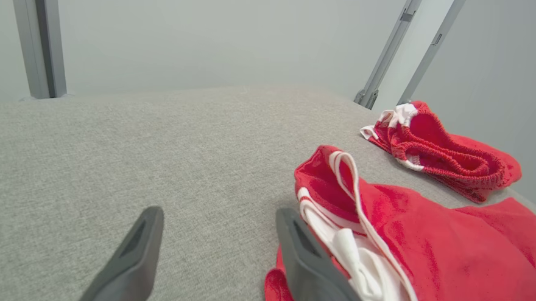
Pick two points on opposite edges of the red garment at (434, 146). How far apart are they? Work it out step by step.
Actual span ≈ 14.5 cm
Edges: (381, 114), (503, 189)
Apparent span = √((503 − 381)² + (189 − 114)²) = 143 px
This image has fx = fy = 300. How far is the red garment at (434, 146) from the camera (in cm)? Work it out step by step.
Distance = focal length × actual span ÷ apparent span = 300 × 14.5 ÷ 143 = 30.4 cm
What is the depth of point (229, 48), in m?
0.72
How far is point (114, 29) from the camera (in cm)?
56.1
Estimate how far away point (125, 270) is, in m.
0.07
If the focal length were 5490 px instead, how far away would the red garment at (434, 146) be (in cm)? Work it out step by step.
Distance = focal length × actual span ÷ apparent span = 5490 × 14.5 ÷ 143 = 556.7 cm
